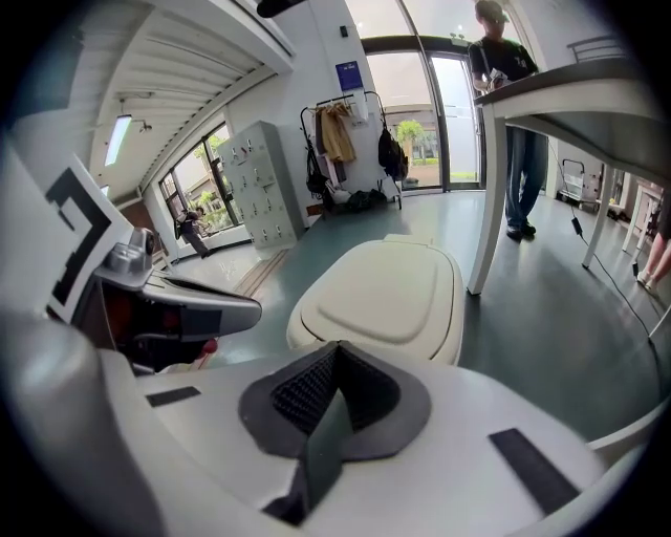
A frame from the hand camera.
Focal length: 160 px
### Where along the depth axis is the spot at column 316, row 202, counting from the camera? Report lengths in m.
2.50 meters

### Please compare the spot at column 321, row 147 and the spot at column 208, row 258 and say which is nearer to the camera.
the spot at column 321, row 147

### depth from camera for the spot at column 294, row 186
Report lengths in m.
2.39 meters

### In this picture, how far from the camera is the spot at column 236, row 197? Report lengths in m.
2.19 meters

